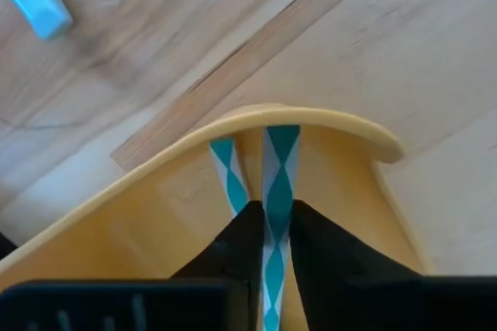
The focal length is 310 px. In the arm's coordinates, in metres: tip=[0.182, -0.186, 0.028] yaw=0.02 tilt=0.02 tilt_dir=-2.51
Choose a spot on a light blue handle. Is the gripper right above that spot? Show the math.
Light blue handle: at (38, 1)
Spot straight below the gripper: (272, 175)
Offset right in the image: about -0.090 m
Offset up in the image: about 0.074 m
Image right, in the arm's axes = (cos(yaw), sin(yaw)) = (cos(0.02), sin(0.02)) = (1.000, 0.020)
Image up, in the arm's axes = (-sin(yaw), cos(yaw)) = (-0.020, 1.000)
Move = offset right * image right + offset up * image up = -0.090 * (1.000, 0.020) + 0.074 * (-0.020, 1.000) = (-0.091, 0.072) m
New position = tip + move = (0.182, -0.186) + (-0.091, 0.072) = (0.091, -0.114) m
Length of the move = sqrt((-0.091)^2 + 0.072^2) = 0.116 m
Lined up (within 0.02 m)? 0.116 >= 0.02, so no
